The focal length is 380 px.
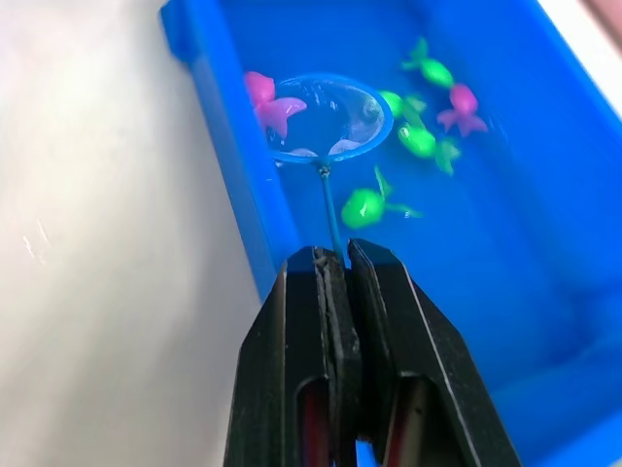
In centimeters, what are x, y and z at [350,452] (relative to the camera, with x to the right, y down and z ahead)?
(0.6, 3.6, 6.2)

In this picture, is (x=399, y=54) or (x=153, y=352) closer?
(x=153, y=352)

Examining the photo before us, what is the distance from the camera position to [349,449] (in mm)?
62

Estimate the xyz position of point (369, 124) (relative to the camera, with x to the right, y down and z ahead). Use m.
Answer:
(0.027, -0.050, 0.176)

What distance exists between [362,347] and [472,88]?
0.715 feet

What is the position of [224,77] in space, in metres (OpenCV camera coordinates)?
(-0.031, -0.055, 0.134)

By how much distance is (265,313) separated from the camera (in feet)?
0.220

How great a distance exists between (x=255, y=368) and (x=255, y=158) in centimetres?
7.4

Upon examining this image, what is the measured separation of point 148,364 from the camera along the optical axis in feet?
0.498

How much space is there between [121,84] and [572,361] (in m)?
0.277

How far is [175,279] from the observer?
0.168 meters

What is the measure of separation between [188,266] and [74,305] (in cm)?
4.8

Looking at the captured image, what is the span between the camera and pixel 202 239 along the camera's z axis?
177mm

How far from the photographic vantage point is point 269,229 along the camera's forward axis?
10.8cm

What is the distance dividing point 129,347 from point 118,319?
0.043 feet

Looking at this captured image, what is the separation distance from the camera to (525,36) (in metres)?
0.206

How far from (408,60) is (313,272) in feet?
0.685

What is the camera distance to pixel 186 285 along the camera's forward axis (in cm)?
16.7

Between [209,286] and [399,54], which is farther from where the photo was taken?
[399,54]

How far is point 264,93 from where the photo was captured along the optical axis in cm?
17.7
